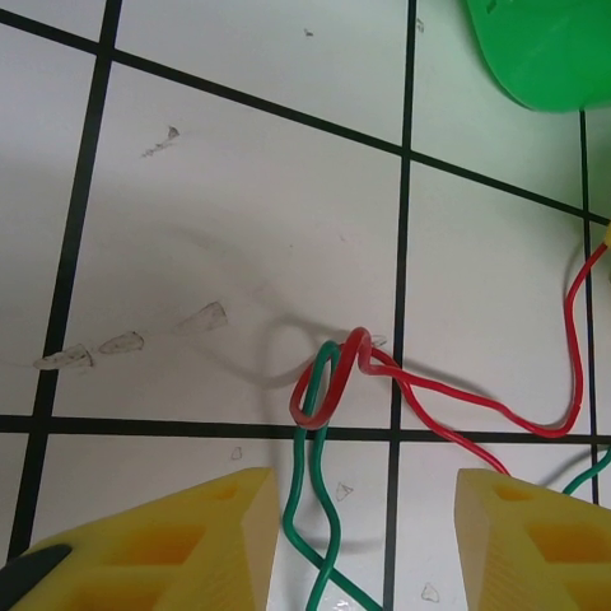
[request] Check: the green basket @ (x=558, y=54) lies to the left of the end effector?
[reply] no
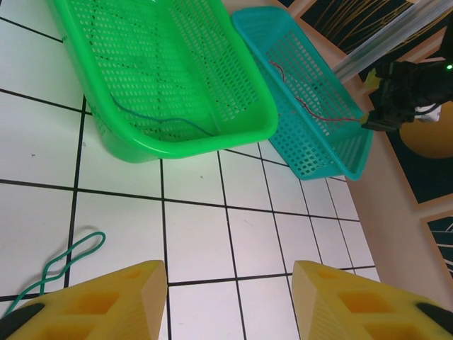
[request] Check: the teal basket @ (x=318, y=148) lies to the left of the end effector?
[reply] no
